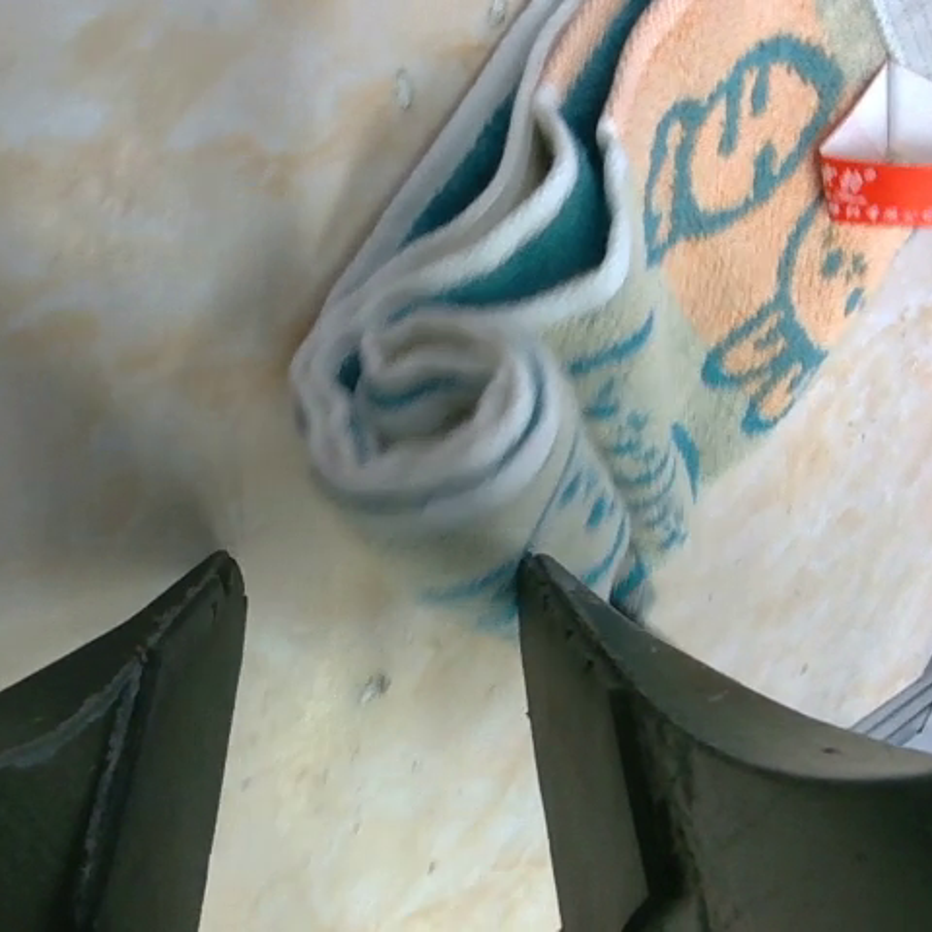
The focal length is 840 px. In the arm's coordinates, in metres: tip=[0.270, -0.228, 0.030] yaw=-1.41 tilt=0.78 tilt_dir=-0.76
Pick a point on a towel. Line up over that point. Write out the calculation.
Towel: pixel (602, 290)
Spot straight below the gripper: (310, 528)
Offset right in the image ≈ 0.048 m
Offset up in the image ≈ 0.045 m
Image right, in the arm's axes = (cos(yaw), sin(yaw)) = (cos(-1.41), sin(-1.41)) = (0.160, -0.987)
Image up, in the arm's axes = (-sin(yaw), cos(yaw)) = (0.987, 0.160)
Move = offset right × image right + offset up × image up = 0.048 × (0.160, -0.987) + 0.045 × (0.987, 0.160) = (0.052, -0.040) m
Goal = tip + move = (0.270, -0.228) + (0.052, -0.040) = (0.322, -0.268) m
Distance to move = √(0.052² + (-0.040)²) = 0.066 m
Lined up before moving (within 0.02 m)? 0.066 ≥ 0.02, so no
